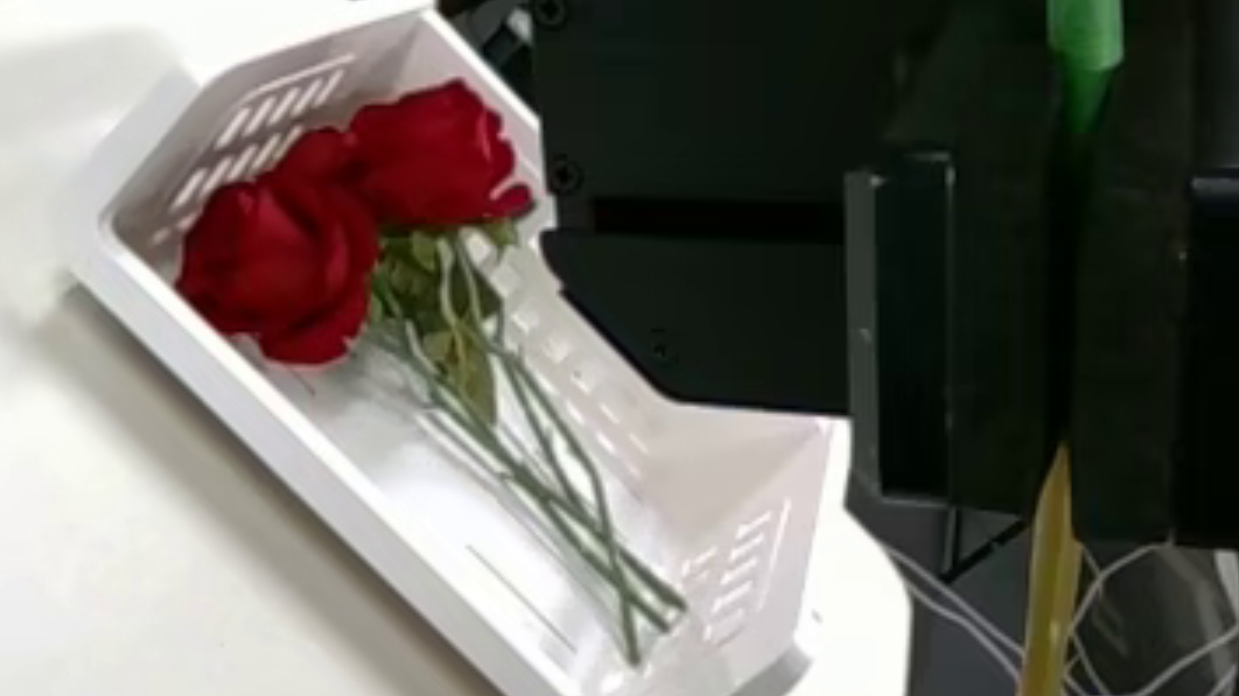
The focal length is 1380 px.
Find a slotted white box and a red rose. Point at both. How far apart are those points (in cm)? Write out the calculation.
Slotted white box: at (740, 519), depth: about 78.1 cm
Red rose: at (446, 155), depth: about 65.7 cm
Offset in the image plane: about 24.6 cm
Depth offset = 78.1 - 65.7 = 12.4 cm
Total distance = sqrt(offset in the image plane^2 + depth offset^2) = sqrt(24.6^2 + 12.4^2) = 27.5 cm
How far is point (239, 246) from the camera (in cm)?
60.1
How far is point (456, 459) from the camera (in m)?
0.69
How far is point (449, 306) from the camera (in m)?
0.71
